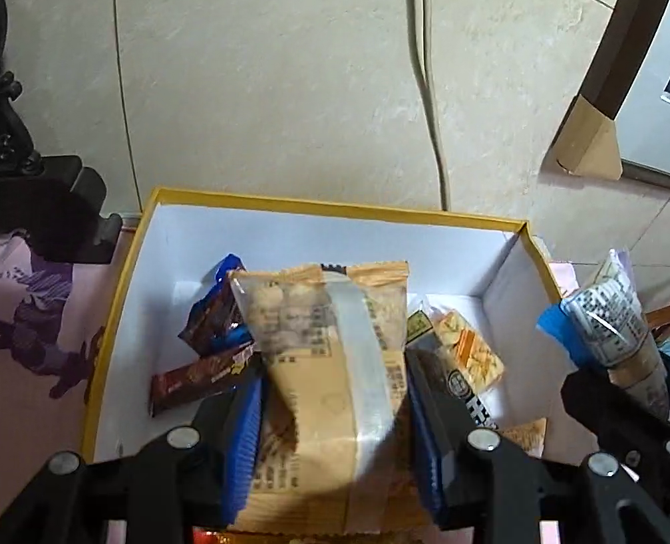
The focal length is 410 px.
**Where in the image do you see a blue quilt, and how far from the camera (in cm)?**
The camera can't see the blue quilt from here.

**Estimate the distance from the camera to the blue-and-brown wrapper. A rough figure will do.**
Estimated at 32 cm.

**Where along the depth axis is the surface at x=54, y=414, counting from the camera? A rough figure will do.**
About 27 cm from the camera.

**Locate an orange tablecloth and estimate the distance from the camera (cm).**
I can't find the orange tablecloth in this picture.

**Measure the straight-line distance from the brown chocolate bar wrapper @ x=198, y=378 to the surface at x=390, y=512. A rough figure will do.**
The distance is about 23 cm.

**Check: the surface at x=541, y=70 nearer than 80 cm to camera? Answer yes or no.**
Yes

